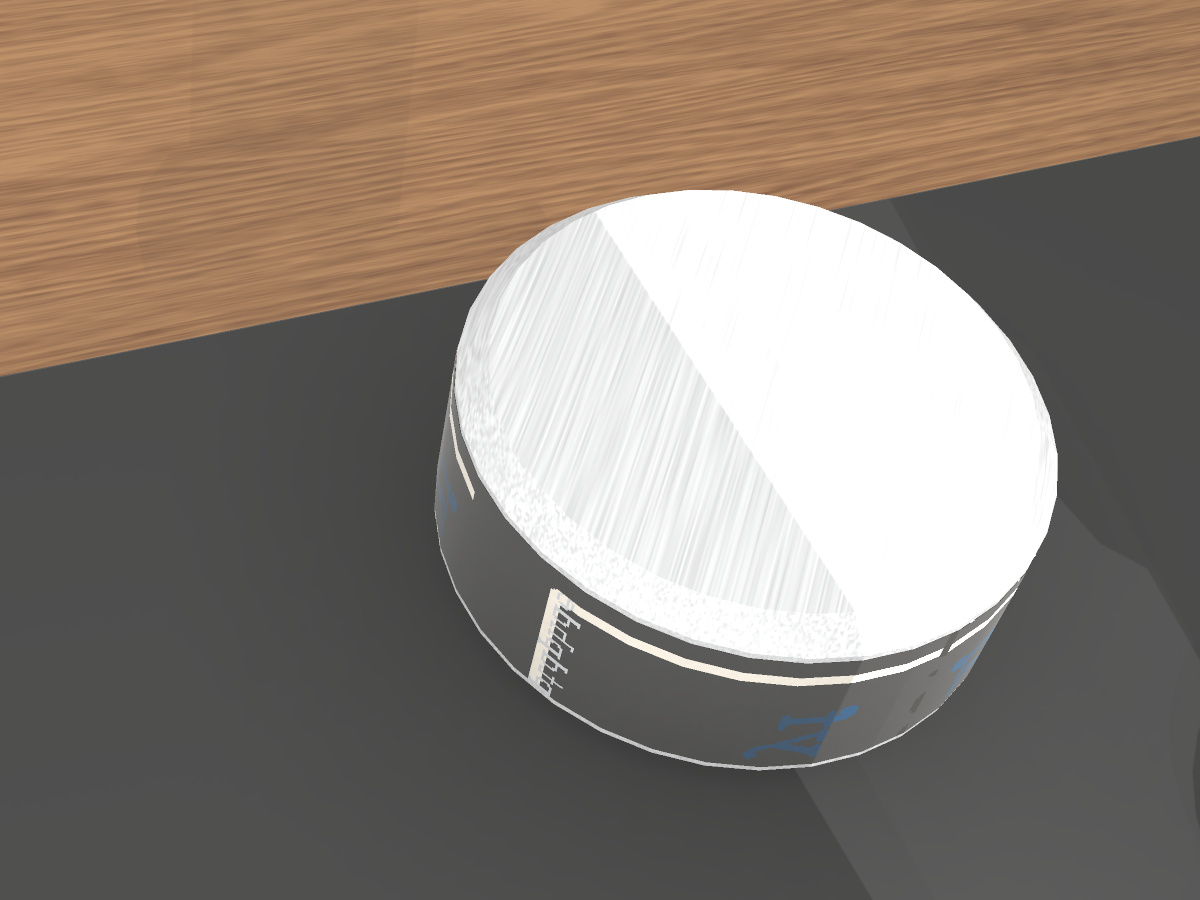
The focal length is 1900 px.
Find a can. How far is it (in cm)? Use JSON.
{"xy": [738, 477], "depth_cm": 24.8}
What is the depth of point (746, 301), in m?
0.269
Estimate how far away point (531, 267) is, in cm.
26.6
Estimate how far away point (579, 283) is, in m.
0.266
